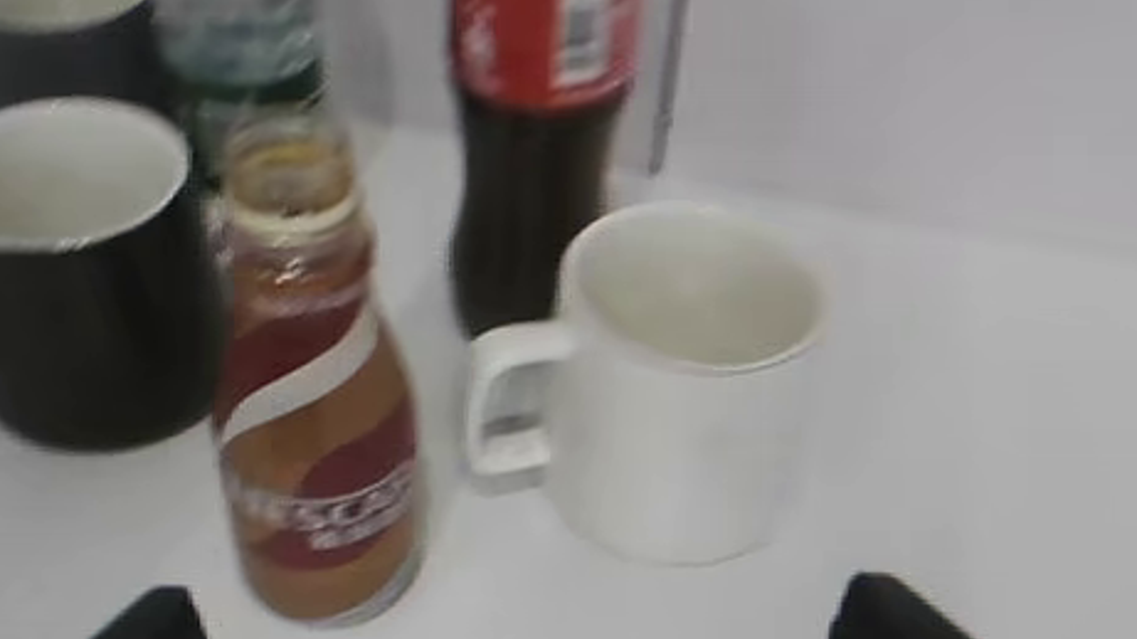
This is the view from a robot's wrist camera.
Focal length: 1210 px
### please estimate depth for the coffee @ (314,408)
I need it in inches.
About 11.0 in.

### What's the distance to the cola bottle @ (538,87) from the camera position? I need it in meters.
About 0.353 m.

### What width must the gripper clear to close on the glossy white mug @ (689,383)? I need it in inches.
About 3.7 in.

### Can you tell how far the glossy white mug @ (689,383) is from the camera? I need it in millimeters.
About 314 mm.

